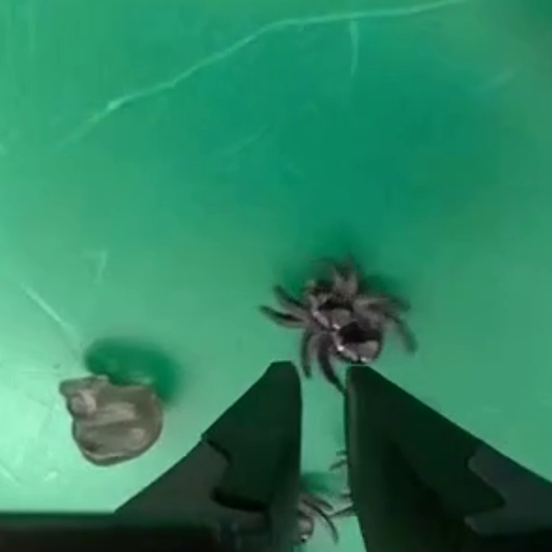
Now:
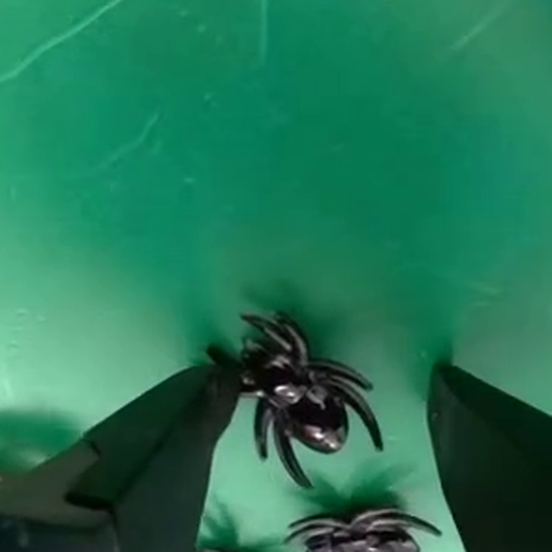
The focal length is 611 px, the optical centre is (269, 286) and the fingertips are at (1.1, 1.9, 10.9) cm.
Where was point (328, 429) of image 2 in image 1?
[366, 342]
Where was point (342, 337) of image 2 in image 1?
[389, 276]
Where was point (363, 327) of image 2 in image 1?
[406, 271]
